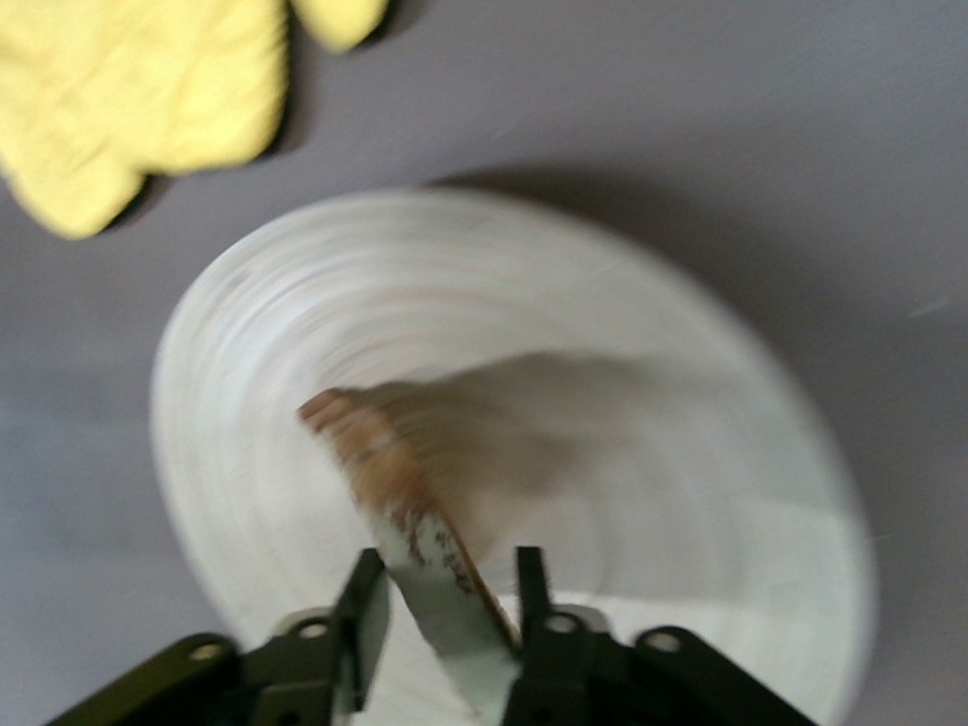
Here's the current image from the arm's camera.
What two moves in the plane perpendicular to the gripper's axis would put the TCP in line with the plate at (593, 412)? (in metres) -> The in-plane displacement from the gripper axis to the plate at (593, 412) amounts to 0.054 metres right and 0.032 metres up.
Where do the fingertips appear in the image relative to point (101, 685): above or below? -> The fingertips appear above point (101, 685) in the image.
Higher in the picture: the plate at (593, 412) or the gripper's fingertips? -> The plate at (593, 412) is higher in the picture.
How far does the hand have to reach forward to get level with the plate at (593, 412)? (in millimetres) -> The remaining forward travel before the fingers are even with the plate at (593, 412) is 76 millimetres.
